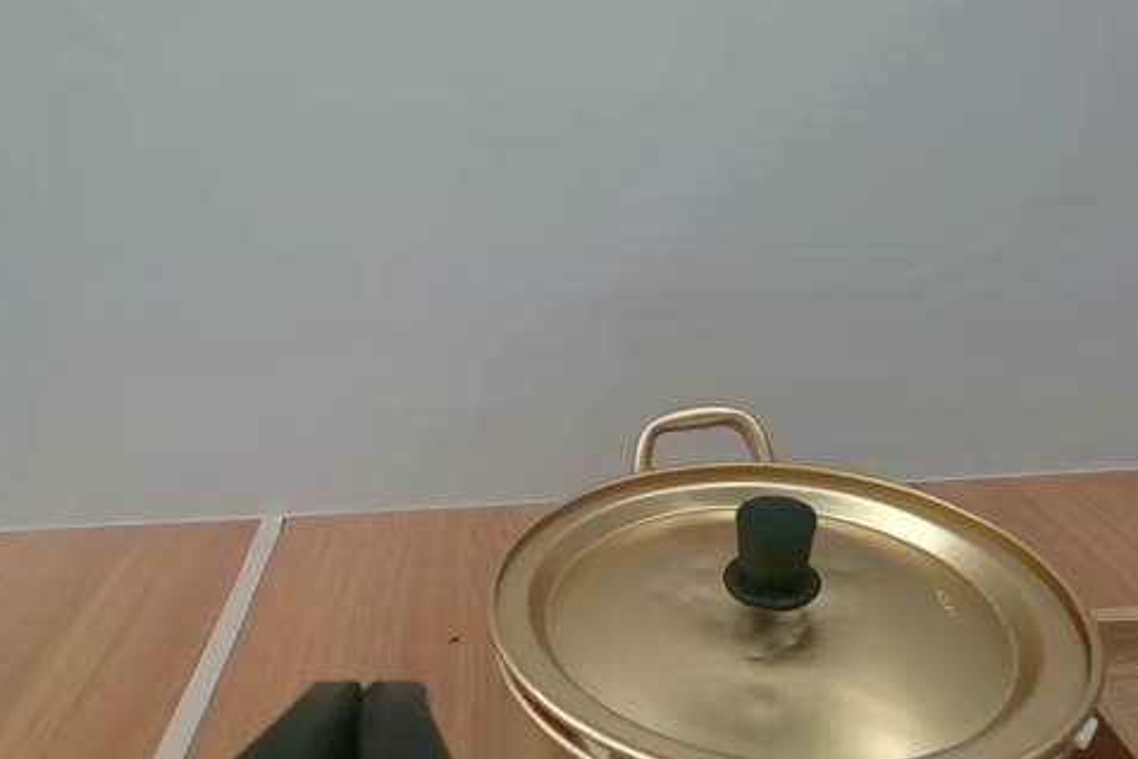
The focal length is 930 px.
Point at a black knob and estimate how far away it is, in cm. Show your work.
Position in the image: (774, 576)
Opposite edges: (772, 497), (772, 609)
Size in the image = 609 - 497 = 112 px
True size ≈ 3.3 cm
Distance = focal length × true size / size in the image = 930 × 3.3 / 112 = 27.4 cm
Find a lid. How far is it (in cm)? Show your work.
Position in the image: (764, 628)
Opposite edges: (537, 524), (1060, 752)
Size in the image = √((1060 - 537)² + (752 - 524)²) = 571 px
True size ≈ 16.8 cm
Distance = focal length × true size / size in the image = 930 × 16.8 / 571 = 27.4 cm
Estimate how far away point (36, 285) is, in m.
0.452
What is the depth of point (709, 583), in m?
0.283
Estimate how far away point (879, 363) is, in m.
0.453
